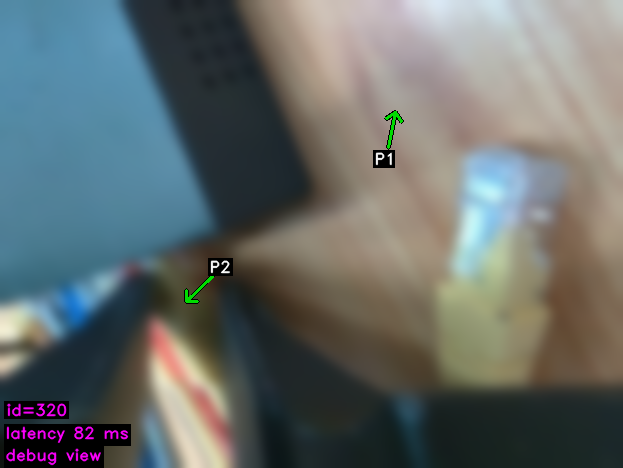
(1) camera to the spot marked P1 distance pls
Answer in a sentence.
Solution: Along the camera's viewing axis, the spot marked P1 is 10.4 centimetres out.
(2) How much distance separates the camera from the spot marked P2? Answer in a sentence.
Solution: The photo places the spot marked P2 at a depth of 14.1 centimetres.
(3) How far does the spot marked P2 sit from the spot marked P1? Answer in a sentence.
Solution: The spot marked P1 and the spot marked P2 sit about 6.7 centimetres from each other.
